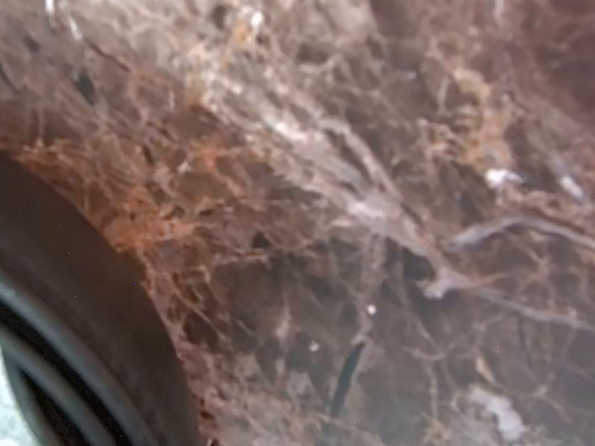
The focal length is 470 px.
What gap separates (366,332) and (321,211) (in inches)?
0.98

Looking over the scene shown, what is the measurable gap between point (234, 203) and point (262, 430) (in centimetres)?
4.6

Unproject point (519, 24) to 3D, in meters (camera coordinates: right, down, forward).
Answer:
(0.032, -0.029, 0.085)

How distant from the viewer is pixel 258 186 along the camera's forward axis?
83mm

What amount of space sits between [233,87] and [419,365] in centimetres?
6.2

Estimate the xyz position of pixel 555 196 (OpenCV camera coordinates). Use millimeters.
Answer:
(42, -4, 97)

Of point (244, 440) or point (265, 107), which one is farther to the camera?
point (244, 440)

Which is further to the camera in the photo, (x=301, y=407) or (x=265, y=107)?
(x=301, y=407)

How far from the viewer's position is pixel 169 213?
80mm

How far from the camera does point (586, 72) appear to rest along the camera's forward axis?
0.09m

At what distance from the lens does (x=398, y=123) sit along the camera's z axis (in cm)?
8.5

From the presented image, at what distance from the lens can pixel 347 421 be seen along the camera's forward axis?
0.10m

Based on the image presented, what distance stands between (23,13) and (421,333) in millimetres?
88

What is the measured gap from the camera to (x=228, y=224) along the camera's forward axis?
0.08 metres

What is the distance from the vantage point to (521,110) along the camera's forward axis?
0.296 feet

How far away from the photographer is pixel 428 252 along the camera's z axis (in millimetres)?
95

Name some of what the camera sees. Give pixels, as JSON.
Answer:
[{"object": "coiled belt", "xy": [62, 217]}]
